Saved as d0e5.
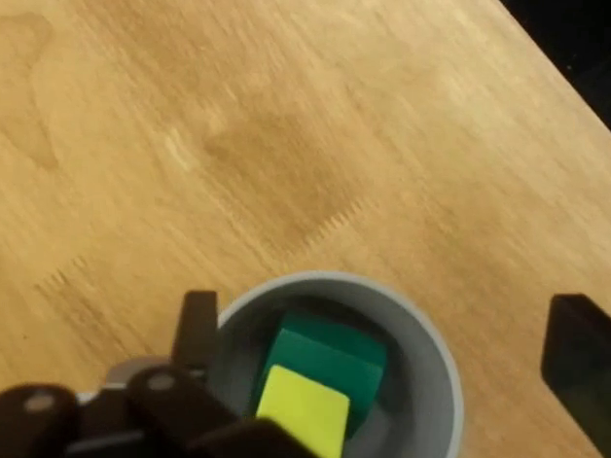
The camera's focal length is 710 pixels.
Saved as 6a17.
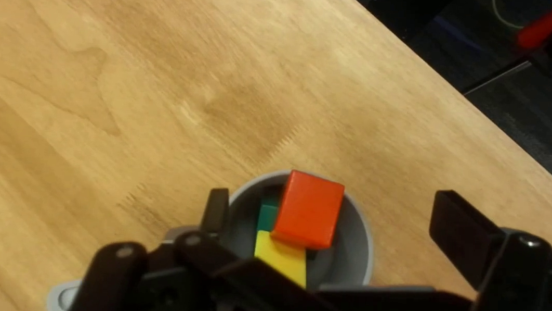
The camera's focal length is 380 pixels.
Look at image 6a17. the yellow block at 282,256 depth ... 202 mm
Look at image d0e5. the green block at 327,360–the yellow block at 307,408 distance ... 19 mm
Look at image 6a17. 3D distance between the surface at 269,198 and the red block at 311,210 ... 34 mm
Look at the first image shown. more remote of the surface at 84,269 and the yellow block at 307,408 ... The surface at 84,269
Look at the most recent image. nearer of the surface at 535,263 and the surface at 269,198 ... The surface at 535,263
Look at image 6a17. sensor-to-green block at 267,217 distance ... 217 mm
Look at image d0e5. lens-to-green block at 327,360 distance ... 236 mm
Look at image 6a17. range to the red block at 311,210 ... 199 mm
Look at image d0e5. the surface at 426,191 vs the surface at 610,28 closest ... The surface at 426,191
